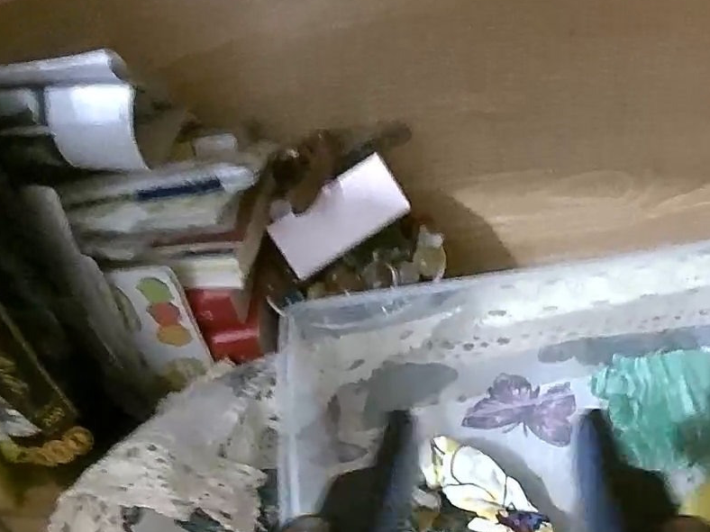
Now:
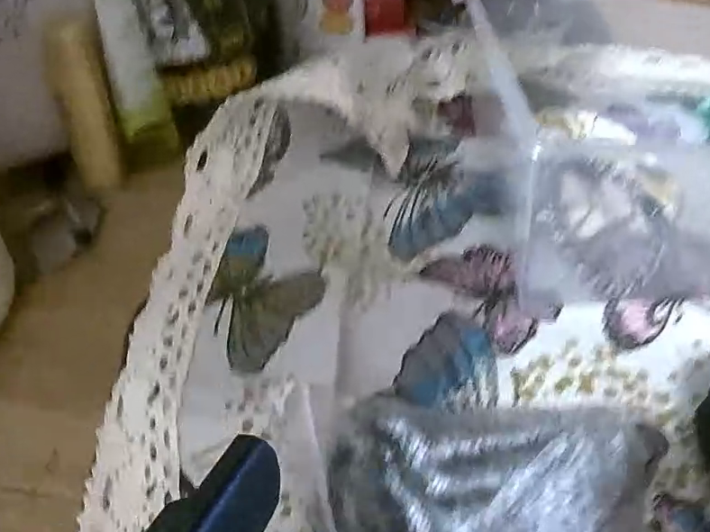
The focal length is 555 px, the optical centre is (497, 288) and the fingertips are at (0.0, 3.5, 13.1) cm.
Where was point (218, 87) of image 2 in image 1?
[59, 456]
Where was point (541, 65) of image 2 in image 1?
[406, 347]
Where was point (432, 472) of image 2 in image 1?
out of view
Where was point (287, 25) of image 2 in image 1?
[123, 345]
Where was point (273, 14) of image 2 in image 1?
[92, 367]
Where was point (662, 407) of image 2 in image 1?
out of view
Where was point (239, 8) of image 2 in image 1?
[48, 384]
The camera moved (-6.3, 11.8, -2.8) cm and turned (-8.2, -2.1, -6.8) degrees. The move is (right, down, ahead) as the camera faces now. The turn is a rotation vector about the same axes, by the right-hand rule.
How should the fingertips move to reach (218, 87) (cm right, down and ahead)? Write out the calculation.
Match in image 1: (59, 456)
Lens distortion: too large to triangulate
Depth by eye ≈ 22.2 cm
Right of the camera ≈ -12.9 cm
Down from the camera ≈ -9.3 cm
From the fingertips = (right, down, depth) − fingertips = (-12.9, -9.3, 22.2) − (0.0, 3.5, 13.1) = (-12.9, -12.8, 9.1) cm
Is that point where the fingertips would close? no
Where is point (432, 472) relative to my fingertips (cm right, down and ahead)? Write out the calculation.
Match in image 1: out of view, so can't triangulate
Depth by eye ≈ 11.7 cm
Right of the camera ≈ -1.4 cm
Down from the camera ≈ 4.1 cm
From the fingertips = (right, down, depth) − fingertips = (-1.4, 4.1, 11.7) − (0.0, 3.5, 13.1) = (-1.4, 0.6, -1.4) cm
Is that point where the fingertips would close? yes
